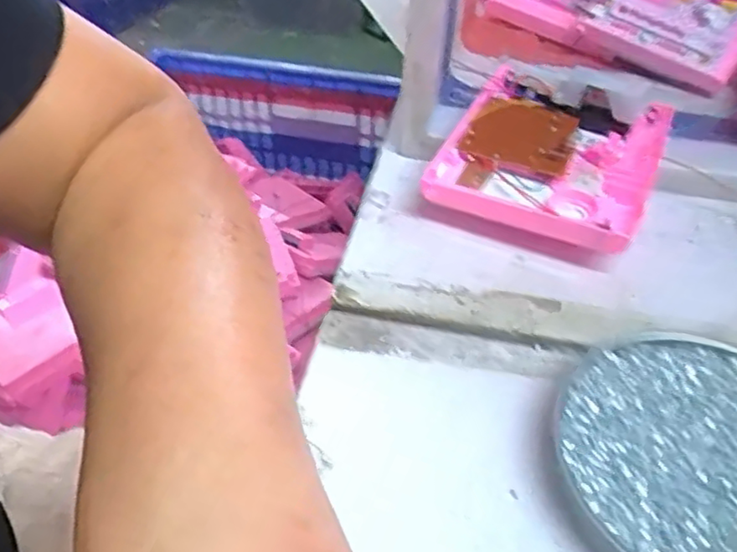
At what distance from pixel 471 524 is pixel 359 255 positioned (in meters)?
0.174

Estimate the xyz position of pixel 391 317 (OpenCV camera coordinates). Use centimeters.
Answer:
(1.3, 2.4, 37.3)

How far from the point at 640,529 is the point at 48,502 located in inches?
12.18

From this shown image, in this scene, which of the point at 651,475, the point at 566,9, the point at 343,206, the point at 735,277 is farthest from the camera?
the point at 343,206

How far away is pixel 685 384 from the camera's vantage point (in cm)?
32.0

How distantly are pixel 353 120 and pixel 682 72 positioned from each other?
69.5 centimetres

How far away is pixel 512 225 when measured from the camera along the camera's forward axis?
0.395 metres

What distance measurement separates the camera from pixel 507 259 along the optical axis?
1.319 ft

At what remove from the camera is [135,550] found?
13.0 cm

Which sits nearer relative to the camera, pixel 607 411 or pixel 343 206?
pixel 607 411

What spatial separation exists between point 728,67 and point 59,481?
0.580 m

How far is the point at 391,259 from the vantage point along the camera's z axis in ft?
1.306

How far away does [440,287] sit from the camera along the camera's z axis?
0.384 m

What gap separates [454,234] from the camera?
16.58 inches

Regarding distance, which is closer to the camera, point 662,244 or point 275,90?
point 662,244

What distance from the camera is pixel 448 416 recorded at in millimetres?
330

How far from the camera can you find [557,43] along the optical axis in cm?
59.3

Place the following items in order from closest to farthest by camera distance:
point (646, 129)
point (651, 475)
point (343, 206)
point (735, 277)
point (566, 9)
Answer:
point (651, 475), point (735, 277), point (646, 129), point (566, 9), point (343, 206)

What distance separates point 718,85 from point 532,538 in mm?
415

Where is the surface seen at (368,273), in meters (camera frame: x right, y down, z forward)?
(0.000, -0.002, 0.390)

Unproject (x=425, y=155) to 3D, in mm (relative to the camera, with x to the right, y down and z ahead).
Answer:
(42, -89, 475)

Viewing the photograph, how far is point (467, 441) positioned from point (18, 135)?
23.7 cm

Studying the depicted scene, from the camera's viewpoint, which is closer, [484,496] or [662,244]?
[484,496]
